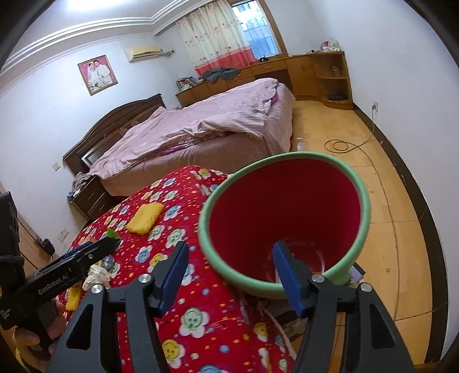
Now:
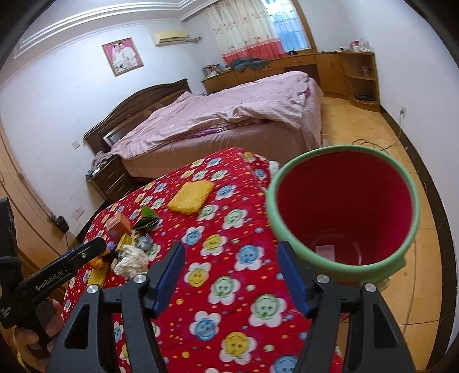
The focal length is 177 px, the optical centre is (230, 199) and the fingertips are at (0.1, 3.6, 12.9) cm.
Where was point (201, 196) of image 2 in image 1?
[151, 217]
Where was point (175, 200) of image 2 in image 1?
[132, 222]
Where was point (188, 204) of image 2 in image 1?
[141, 225]
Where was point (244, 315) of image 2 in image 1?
[175, 325]
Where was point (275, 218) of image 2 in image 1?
[202, 237]
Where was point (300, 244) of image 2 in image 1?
[223, 263]
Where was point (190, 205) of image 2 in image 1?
[142, 226]
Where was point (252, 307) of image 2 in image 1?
[182, 318]
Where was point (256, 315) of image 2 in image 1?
[185, 326]
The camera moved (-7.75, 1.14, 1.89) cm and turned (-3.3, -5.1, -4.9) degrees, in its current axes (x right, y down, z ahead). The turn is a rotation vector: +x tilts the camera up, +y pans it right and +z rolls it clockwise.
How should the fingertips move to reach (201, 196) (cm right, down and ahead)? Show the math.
Same point in image 1: (151, 217)
Lens distortion: too large to triangulate
Estimated depth ≈ 32.5 cm
Right of the camera = (x - centre x) × depth / focal length = (201 - 230) × 32.5 / 177 = -5.3 cm
Down from the camera = (y - centre y) × depth / focal length = (196 - 199) × 32.5 / 177 = -0.6 cm
From the fingertips = (right, down, depth) - fingertips = (-5.3, -0.6, 32.5) - (0.1, 3.6, 12.9) = (-5.4, -4.2, 19.6) cm
Between the fingers? no
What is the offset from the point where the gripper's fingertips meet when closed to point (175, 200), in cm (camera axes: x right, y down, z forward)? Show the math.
Same point in image 1: (132, 222)
Lens distortion: too large to triangulate
Estimated depth ≈ 34.9 cm
Right of the camera ≈ -11.2 cm
Down from the camera ≈ 0.2 cm
From the fingertips = (right, down, depth) - fingertips = (-11.2, 0.2, 34.9) - (0.1, 3.6, 12.9) = (-11.3, -3.4, 22.0) cm
Between the fingers? no
